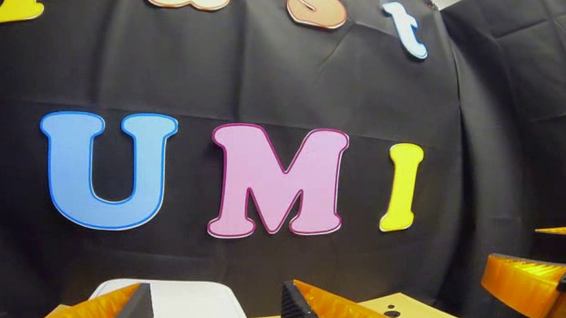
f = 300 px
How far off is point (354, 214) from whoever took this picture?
around 31.8 inches
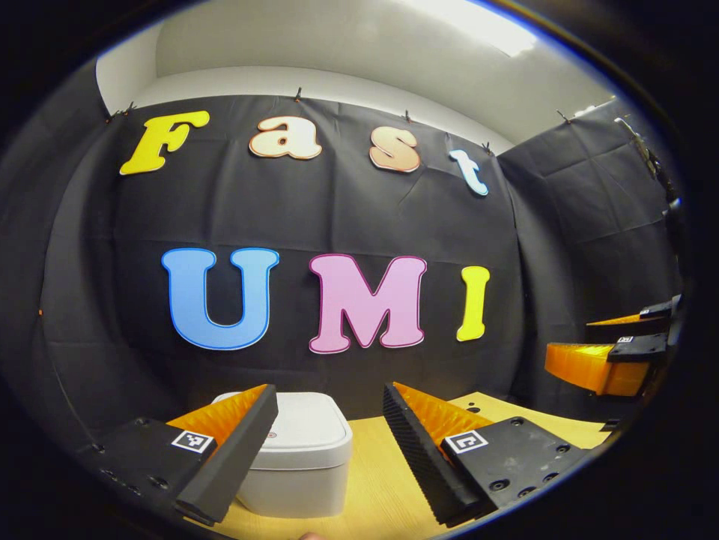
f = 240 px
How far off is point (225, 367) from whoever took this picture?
around 21.0 inches
